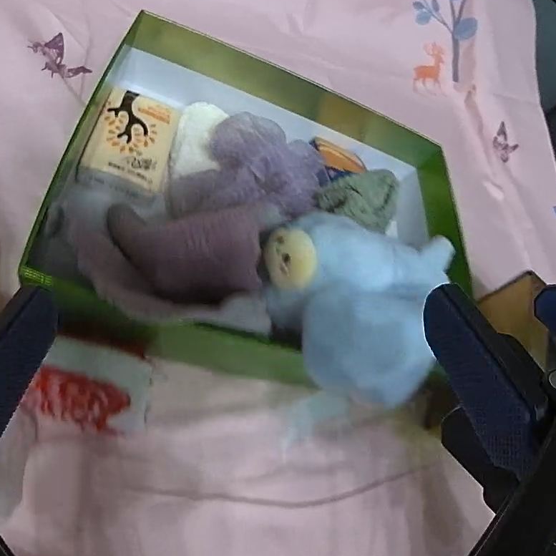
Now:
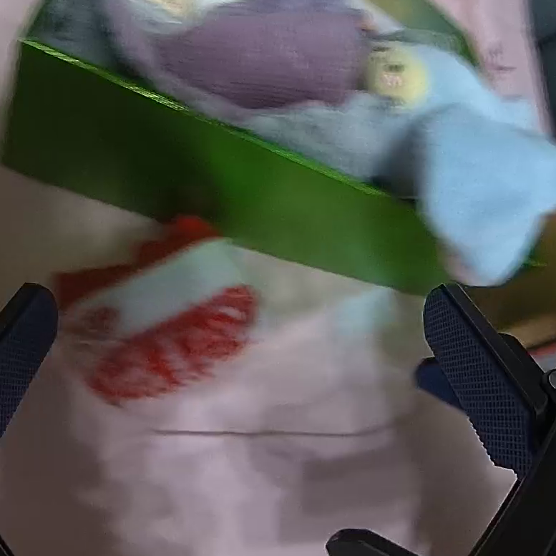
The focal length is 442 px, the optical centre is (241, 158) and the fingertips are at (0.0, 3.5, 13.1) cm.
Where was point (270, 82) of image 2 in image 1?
[196, 277]
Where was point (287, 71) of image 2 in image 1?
[208, 267]
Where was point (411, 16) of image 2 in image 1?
[383, 143]
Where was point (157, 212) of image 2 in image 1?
[131, 347]
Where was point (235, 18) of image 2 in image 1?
[172, 221]
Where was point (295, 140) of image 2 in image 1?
[215, 325]
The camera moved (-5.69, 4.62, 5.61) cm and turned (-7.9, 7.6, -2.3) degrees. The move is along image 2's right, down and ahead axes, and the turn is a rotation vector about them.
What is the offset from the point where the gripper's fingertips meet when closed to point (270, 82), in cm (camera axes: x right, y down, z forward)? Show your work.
Match in image 1: (196, 277)
Lens distortion: small
Without the rotation = (196, 277) rotated by (7.9, -7.6, 2.3) degrees = (134, 212)
Disparity in x = 134 - 270 = -136 px
Pixels from centre = 134 - 241 = -107 px
Depth = (focal length * move right - pixels from centre * move ahead) / disparity = (442 * (-5.69) - (-107) * 5.61) / (-136) = (-2514.98 - (-600.27)) / (-136) = -1914.71 / (-136) = 14.1 cm
Right of the camera = (x - centre x) * depth / focal length = (270 - 241) * 14.1 / 442 = 0.9 cm
Down from the camera = (y - centre y) * depth / focal length = (82 - 158) * 14.1 / 442 = -2.4 cm
From the fingertips = (right, down, depth) - fingertips = (0.9, -2.4, 14.1) - (0.0, 3.5, 13.1) = (0.9, -5.9, 1.0) cm
Would closing now pinch that exact spot? no
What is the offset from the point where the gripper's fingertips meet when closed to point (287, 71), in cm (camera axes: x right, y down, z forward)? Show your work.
Match in image 1: (208, 267)
Lens distortion: small
Without the rotation = (208, 267) rotated by (7.9, -7.6, 2.3) degrees = (146, 203)
Disparity in x = 146 - 287 = -141 px
Pixels from centre = 146 - 241 = -95 px
Depth = (focal length * move right - pixels from centre * move ahead) / disparity = (442 * (-5.69) - (-95) * 5.61) / (-141) = (-2514.98 - (-532.95)) / (-141) = -1982.03 / (-141) = 14.1 cm
Right of the camera = (x - centre x) * depth / focal length = (287 - 241) * 14.1 / 442 = 1.5 cm
Down from the camera = (y - centre y) * depth / focal length = (71 - 158) * 14.1 / 442 = -2.8 cm
From the fingertips = (right, down, depth) - fingertips = (1.5, -2.8, 14.1) - (0.0, 3.5, 13.1) = (1.5, -6.3, 1.0) cm
Would closing now pinch that exact spot? no
